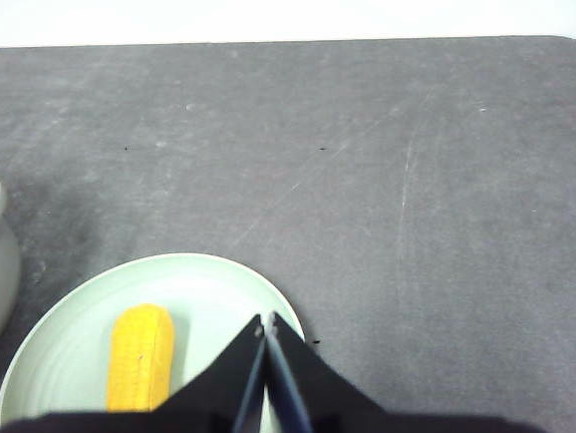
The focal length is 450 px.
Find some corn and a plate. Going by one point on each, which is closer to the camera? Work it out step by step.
Corn: pixel (141, 355), depth ≈ 28.9 cm
Plate: pixel (61, 349), depth ≈ 33.1 cm
Depths: 28.9 < 33.1
Closer: corn
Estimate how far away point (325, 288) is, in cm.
36.9
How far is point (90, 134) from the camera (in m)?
0.558
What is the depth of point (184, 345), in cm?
33.5
